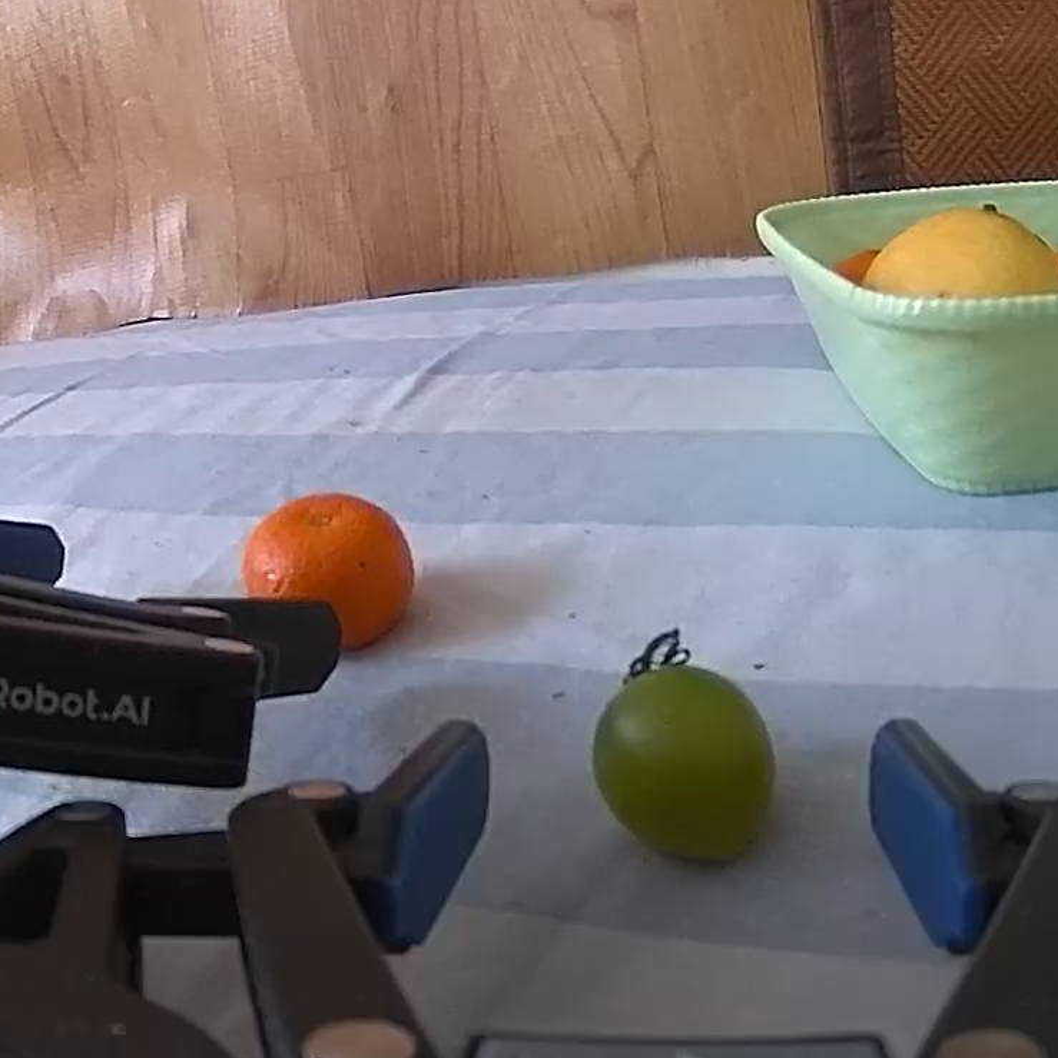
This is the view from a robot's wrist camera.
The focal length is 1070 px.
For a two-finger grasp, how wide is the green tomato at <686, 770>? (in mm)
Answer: 30 mm
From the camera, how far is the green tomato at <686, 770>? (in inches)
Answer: 6.1 in
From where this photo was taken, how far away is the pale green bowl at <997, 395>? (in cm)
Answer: 23.9 cm
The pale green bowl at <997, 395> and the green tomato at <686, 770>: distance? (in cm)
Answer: 12.8 cm
